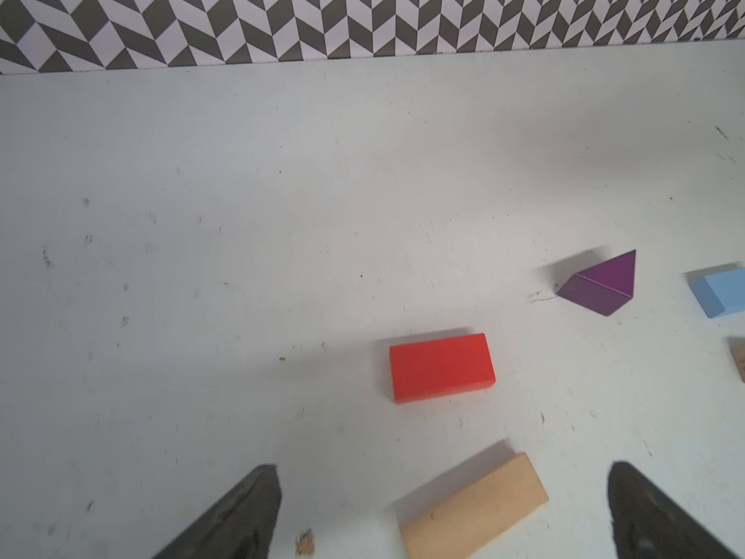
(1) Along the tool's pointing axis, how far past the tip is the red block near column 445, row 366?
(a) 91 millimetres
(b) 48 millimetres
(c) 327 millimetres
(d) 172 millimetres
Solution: (a)
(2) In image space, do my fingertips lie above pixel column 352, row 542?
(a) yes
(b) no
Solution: (a)
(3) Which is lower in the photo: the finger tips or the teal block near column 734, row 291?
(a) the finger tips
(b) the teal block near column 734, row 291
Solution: (a)
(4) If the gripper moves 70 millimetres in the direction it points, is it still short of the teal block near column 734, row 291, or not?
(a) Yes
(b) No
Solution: (a)
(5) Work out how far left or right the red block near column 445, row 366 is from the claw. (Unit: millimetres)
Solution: right by 17 millimetres
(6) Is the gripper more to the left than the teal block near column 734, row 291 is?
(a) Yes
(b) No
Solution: (a)
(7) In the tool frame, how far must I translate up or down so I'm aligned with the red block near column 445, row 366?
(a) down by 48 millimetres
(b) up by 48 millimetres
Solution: (a)
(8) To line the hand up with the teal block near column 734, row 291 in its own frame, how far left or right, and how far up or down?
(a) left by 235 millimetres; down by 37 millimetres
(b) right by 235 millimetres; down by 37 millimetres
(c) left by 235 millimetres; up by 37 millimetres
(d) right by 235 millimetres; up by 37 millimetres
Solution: (b)
